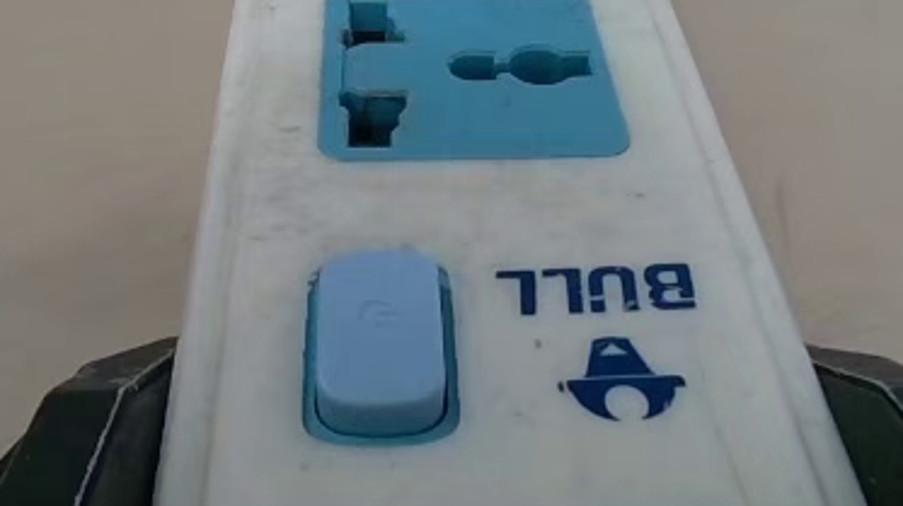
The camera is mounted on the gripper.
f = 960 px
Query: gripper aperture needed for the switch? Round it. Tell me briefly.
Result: 1 centimeter wide.
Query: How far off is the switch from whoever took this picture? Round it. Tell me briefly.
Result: About 8 centimeters from the camera.
